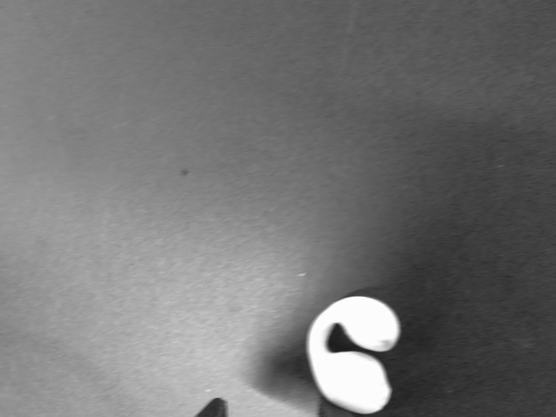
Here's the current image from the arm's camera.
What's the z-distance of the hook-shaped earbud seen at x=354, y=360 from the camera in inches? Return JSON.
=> {"result_in": 4.1}
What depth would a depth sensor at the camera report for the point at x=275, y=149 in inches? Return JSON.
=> {"result_in": 4.4}
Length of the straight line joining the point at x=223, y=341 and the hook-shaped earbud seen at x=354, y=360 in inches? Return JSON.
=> {"result_in": 1.7}
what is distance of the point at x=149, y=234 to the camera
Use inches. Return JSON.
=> {"result_in": 5.2}
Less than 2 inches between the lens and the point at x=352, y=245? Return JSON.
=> {"result": false}
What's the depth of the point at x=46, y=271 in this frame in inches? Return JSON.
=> {"result_in": 6.2}
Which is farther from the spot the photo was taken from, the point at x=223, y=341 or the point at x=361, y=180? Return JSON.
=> {"result": "point at x=223, y=341"}
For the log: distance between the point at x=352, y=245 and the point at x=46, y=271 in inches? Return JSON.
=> {"result_in": 5.2}
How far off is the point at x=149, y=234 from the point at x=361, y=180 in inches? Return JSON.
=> {"result_in": 3.0}
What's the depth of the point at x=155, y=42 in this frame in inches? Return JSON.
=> {"result_in": 5.0}
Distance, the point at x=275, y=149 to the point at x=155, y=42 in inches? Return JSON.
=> {"result_in": 2.3}
